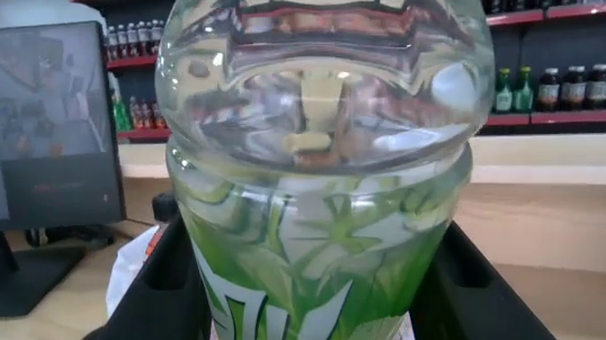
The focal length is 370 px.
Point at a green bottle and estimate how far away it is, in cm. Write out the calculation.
Location: (504, 95)
Edges: (502, 113), (507, 68)
Size in pixels = √((507 − 502)² + (113 − 68)²) = 45 px
Actual size ≈ 19.4 cm
Distance = focal length × actual size ÷ size in pixels = 370 × 19.4 ÷ 45 = 159.5 cm
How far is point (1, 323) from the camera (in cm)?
51.1
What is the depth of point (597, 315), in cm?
41.1
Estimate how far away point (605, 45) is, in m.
1.553
